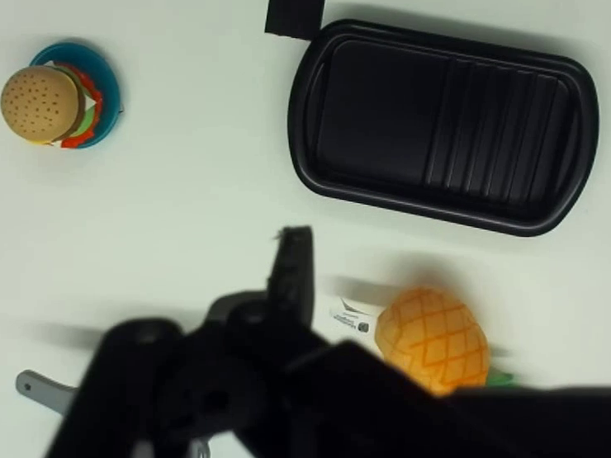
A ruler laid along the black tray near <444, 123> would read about 0.259 metres.
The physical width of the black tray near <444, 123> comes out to 0.152 metres.
